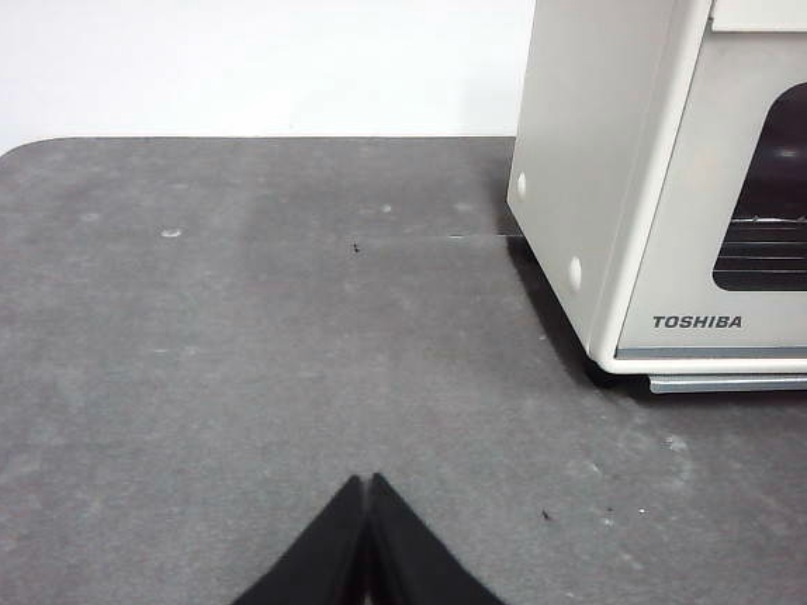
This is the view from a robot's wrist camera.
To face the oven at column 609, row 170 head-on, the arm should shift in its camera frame up.
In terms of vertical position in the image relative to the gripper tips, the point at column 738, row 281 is further up.
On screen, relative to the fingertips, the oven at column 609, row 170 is higher.
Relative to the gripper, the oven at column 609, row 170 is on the right.
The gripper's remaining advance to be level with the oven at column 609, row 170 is 7.3 inches.
